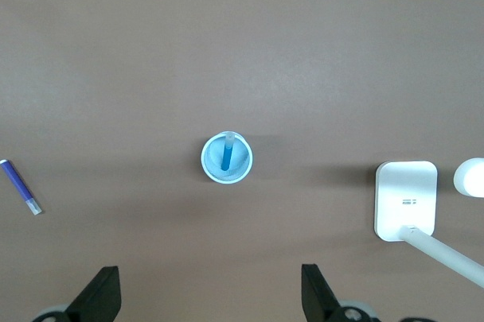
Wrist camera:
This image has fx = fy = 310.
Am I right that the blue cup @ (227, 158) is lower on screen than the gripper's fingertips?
no
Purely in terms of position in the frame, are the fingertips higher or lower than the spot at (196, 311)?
higher
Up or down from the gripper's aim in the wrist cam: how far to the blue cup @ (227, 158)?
up 7 millimetres
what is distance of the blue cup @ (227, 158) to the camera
608 millimetres
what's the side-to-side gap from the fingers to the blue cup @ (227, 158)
right 8 millimetres
